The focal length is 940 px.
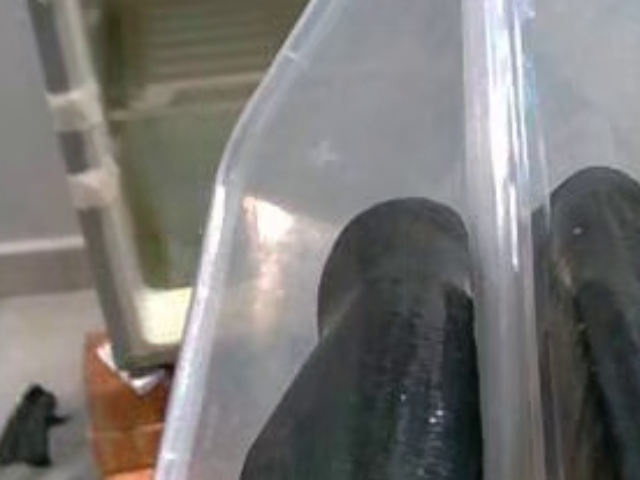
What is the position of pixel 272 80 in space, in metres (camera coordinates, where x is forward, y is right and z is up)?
(0.188, -0.009, 0.032)

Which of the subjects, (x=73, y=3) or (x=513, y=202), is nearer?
(x=513, y=202)

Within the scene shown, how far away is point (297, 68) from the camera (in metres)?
0.183

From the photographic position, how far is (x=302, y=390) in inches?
2.75

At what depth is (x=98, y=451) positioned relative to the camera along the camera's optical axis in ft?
3.388

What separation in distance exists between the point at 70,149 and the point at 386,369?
798mm

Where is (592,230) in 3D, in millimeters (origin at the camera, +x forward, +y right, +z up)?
(79, 23, 1)

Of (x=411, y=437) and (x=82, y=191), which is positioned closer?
(x=411, y=437)

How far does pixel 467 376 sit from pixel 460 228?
19mm

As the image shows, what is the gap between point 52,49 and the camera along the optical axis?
78.0 cm

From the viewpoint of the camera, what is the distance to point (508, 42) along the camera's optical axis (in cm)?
10.1

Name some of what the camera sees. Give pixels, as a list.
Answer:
- clear plastic container (379, 175)

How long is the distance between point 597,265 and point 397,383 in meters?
0.020

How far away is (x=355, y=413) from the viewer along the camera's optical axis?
0.065 metres

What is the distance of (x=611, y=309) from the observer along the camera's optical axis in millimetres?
69

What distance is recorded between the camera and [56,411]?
120.9 cm
